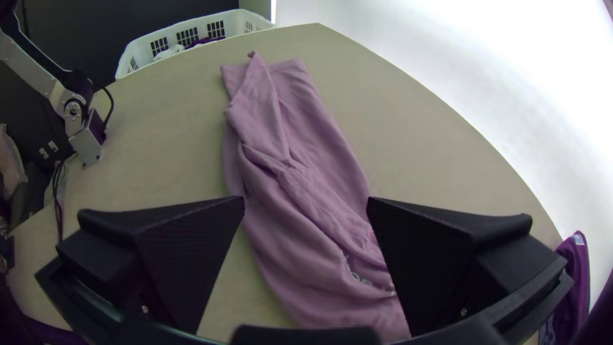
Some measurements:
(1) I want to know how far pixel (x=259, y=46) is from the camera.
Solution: 20.0 inches
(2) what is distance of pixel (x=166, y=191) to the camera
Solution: 9.2 inches
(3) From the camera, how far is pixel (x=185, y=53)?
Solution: 19.5 inches
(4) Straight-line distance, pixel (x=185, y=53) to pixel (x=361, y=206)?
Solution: 22.4 inches
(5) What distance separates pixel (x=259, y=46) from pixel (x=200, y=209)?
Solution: 20.6 inches
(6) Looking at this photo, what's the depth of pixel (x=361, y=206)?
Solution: 9.1 inches
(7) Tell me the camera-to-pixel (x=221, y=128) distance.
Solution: 12.2 inches
